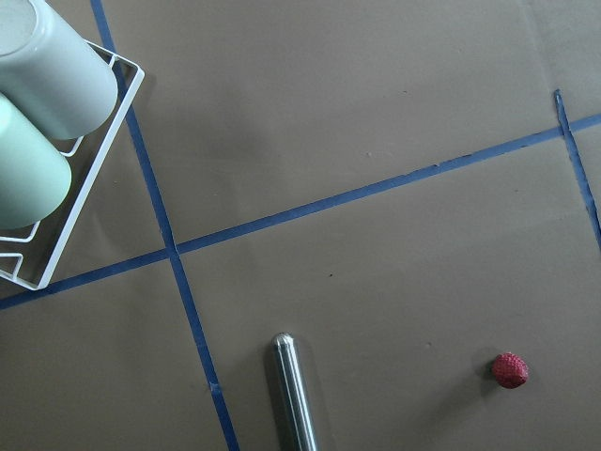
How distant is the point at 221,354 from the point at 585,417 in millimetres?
356

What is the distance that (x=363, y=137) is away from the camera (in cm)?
42.0

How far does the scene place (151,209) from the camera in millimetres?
411

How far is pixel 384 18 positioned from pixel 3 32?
1.049 ft

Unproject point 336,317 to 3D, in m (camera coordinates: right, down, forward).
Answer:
(0.034, 0.084, 0.415)

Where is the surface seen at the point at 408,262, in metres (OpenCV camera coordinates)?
(0.103, 0.033, 0.418)

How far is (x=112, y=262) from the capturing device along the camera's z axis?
408 mm

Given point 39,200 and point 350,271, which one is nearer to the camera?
point 39,200

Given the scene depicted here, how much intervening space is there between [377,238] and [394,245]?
0.019 m

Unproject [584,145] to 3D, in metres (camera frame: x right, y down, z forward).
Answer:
(0.279, -0.081, 0.428)

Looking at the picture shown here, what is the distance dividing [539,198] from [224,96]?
1.048 ft

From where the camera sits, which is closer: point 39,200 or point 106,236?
point 39,200

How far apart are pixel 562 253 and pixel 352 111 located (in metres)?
0.246

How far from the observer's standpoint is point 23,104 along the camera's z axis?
0.283m

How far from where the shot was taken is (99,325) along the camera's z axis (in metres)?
0.406

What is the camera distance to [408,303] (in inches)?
16.43

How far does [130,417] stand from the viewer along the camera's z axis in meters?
0.405

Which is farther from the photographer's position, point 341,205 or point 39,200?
point 341,205

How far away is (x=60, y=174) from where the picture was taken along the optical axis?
32.0 centimetres

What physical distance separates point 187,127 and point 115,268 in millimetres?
149

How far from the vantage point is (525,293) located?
1.383 feet
